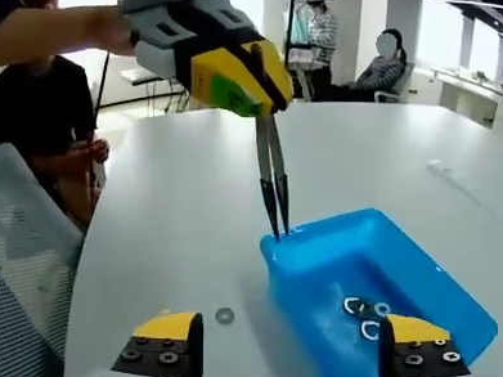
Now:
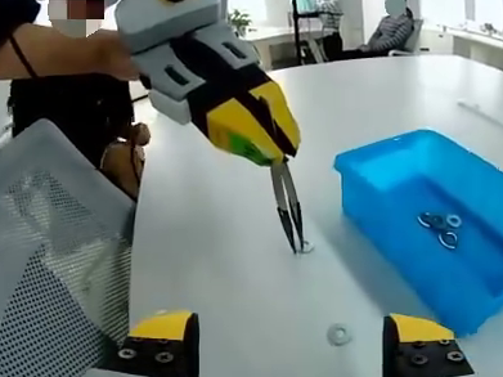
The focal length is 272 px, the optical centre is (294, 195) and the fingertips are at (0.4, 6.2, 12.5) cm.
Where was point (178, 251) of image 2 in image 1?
[113, 297]
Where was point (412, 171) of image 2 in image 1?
[350, 250]
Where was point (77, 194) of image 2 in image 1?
[31, 220]
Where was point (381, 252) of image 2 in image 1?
[295, 336]
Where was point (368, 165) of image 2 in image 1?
[299, 248]
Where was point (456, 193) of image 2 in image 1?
[393, 277]
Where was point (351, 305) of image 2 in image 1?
out of view
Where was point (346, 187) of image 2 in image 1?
[271, 269]
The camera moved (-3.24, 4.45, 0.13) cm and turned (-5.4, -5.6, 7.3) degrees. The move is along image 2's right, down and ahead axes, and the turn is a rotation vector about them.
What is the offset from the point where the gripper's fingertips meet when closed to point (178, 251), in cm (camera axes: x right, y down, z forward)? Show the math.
Same point in image 1: (113, 297)
Lens distortion: too large to triangulate
Depth: about 22.2 cm
Right of the camera: about -10.3 cm
Down from the camera: about 5.0 cm
From the fingertips = (right, down, depth) - fingertips = (-10.3, 5.0, 22.2) - (0.4, 6.2, 12.5) = (-10.7, -1.2, 9.7) cm
Between the fingers? no
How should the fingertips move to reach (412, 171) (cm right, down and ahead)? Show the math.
Same point in image 1: (350, 250)
Lens distortion: small
Without the rotation = (350, 250) rotated by (5.4, 5.6, -7.3) degrees = (382, 216)
Parallax in y = 216 - 171 = 45 px
Pixels from centre = 216 - 195 = 21 px
Depth = (focal length * move down - pixels from centre * move ahead) / parallax = (272 * 4.45 - 21 * 0.13) / 45 = (1210.4 - 2.73) / 45 = 1207.67 / 45 = 26.8 cm
Right of the camera: about 12.5 cm
Down from the camera: about -2.5 cm
From the fingertips = (right, down, depth) - fingertips = (12.5, -2.5, 26.8) - (0.4, 6.2, 12.5) = (12.1, -8.7, 14.3) cm
Between the fingers? no
